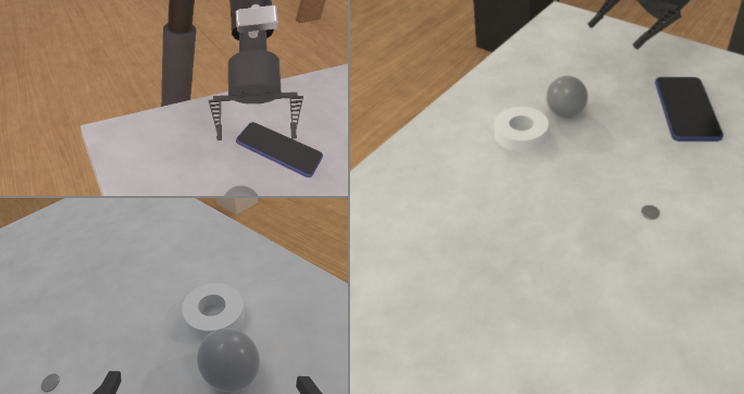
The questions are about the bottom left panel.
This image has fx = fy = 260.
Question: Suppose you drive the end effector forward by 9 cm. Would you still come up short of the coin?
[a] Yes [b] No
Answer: a

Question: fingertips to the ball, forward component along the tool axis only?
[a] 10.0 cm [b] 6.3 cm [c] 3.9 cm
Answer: b

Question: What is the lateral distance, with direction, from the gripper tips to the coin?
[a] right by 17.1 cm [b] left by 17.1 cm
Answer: b

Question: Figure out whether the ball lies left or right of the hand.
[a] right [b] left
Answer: a

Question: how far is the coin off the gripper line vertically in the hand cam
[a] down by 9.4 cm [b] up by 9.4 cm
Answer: a

